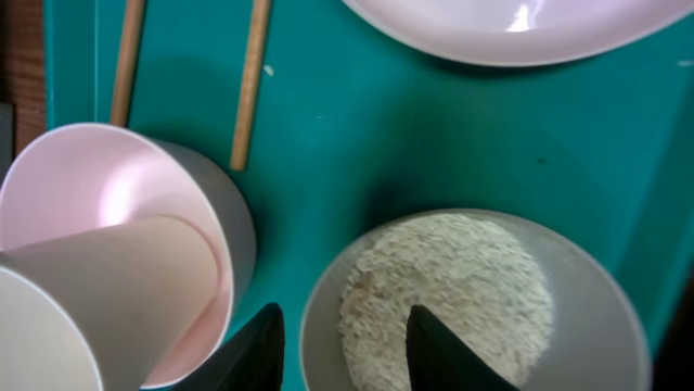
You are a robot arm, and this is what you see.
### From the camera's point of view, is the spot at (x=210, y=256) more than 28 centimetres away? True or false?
False.

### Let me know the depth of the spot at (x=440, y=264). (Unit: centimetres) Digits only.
16.5

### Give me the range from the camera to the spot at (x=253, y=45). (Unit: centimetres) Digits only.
16.3

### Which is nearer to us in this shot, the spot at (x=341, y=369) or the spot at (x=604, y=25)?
spot at (x=604, y=25)

